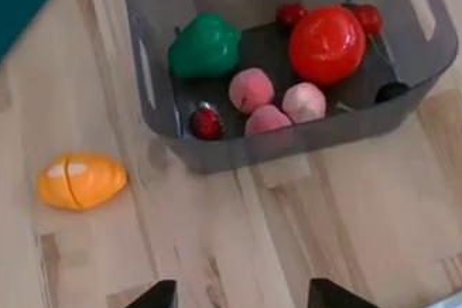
Prompt: Is less or more of the orange toy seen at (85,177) found on the photo's left half than on its right half?
Response: More

Prompt: Of the gripper's right or left sides in the wrist camera view, which one has the orange toy?
Response: Left

